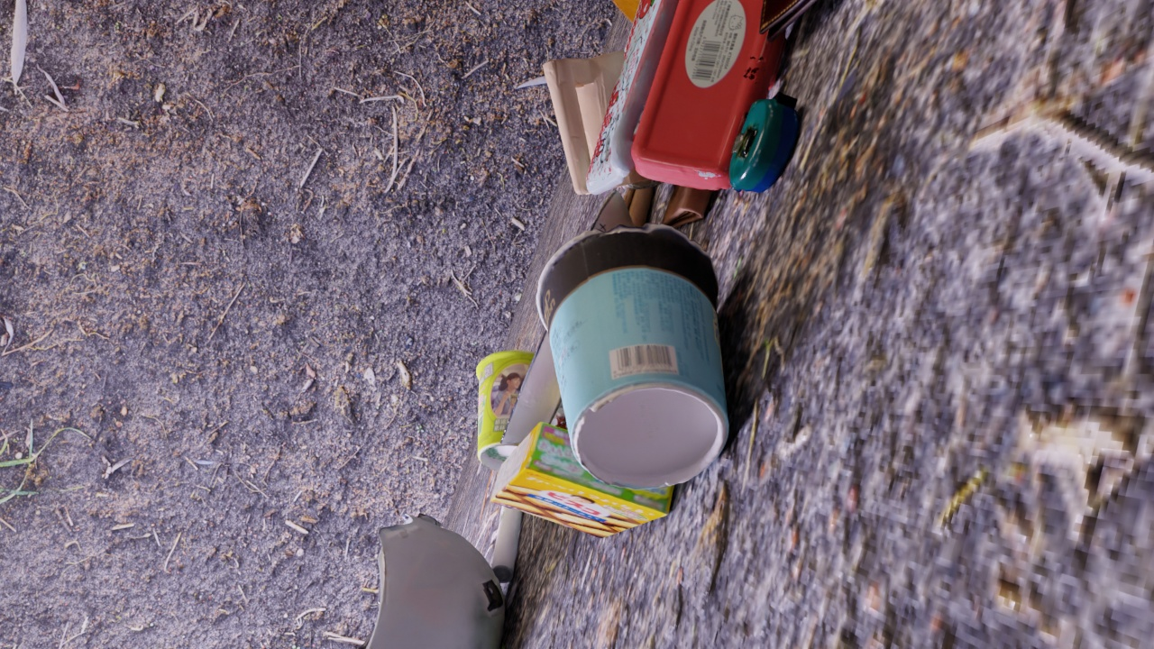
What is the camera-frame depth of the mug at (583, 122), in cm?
67.9
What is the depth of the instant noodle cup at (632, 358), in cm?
45.2
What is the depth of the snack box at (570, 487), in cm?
52.6
